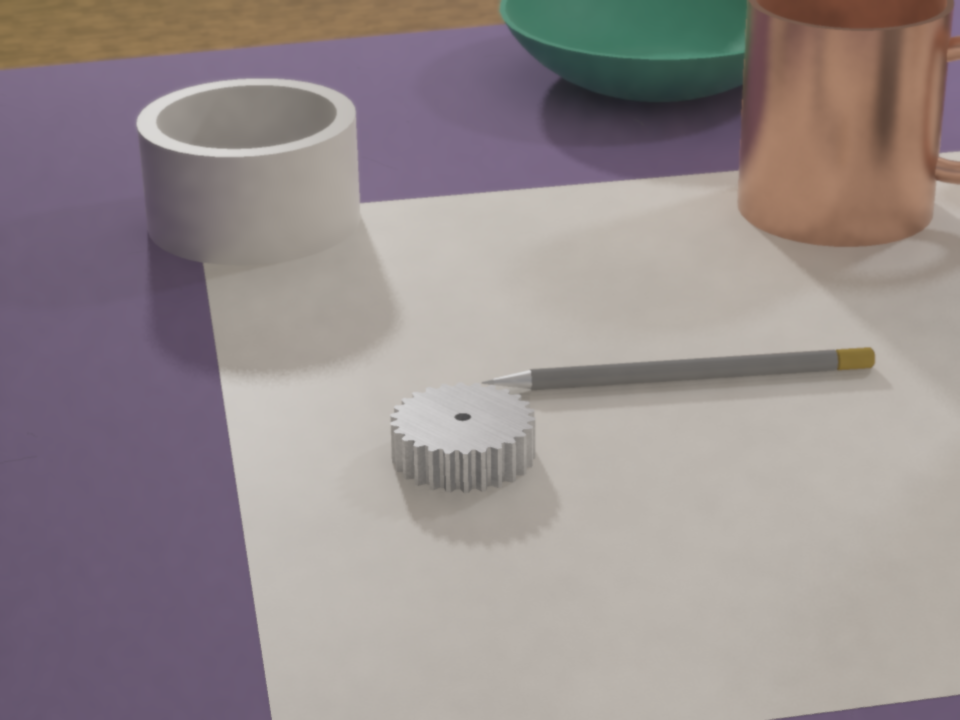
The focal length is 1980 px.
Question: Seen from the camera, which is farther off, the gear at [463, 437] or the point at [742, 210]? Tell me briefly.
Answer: It's the point at [742, 210].

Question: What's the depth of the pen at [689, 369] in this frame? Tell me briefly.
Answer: Somewhere near 71.7 cm.

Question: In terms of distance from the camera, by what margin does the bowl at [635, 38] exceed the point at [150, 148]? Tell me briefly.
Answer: It's 23.6 cm farther away.

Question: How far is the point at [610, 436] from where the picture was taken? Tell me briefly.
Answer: I'd estimate 68.7 cm.

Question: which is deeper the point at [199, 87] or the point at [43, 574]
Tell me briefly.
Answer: The farther one is the point at [199, 87].

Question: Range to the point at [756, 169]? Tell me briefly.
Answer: It's 83.2 cm away.

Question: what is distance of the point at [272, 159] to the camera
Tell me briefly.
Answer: About 79.6 cm from the camera.

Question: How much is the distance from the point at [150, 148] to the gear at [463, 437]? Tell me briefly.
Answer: Best guess: 23.1 cm.

